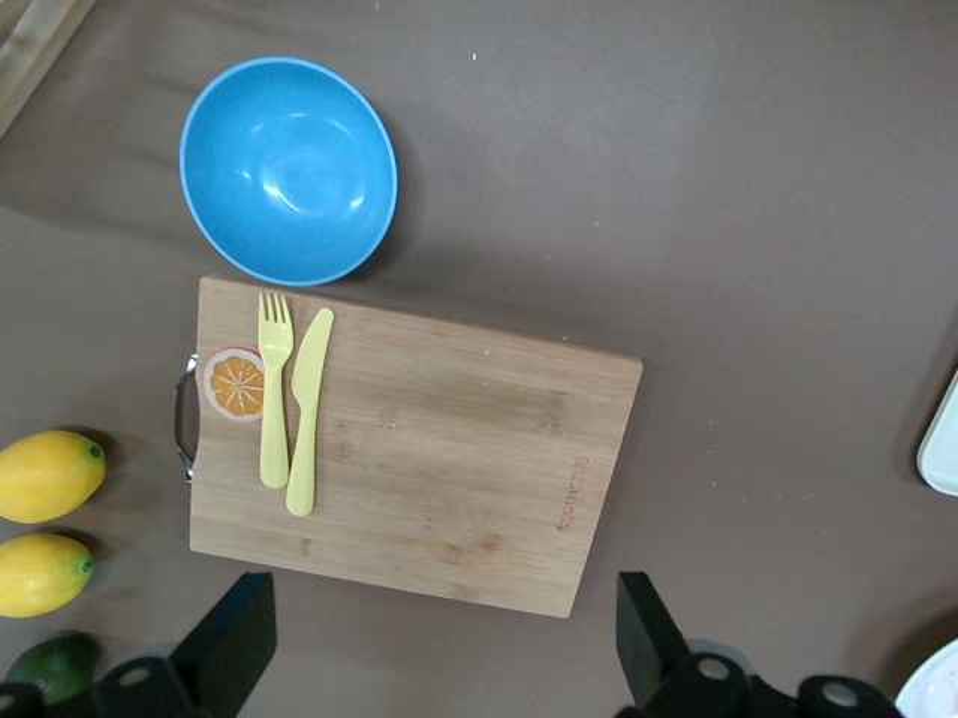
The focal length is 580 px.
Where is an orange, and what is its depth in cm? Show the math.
Position in the image: (234, 370)
Endpoints: (233, 347), (233, 419)
Size in the image = 419 - 347 = 72 px
Real size: about 5.7 cm
Distance = focal length * real size / size in the image = 580 * 5.7 / 72 = 45.9 cm
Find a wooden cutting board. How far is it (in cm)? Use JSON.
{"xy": [467, 445], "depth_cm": 45.0}
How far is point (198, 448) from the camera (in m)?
0.46
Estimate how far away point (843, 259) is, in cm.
41.5
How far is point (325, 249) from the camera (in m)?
0.40
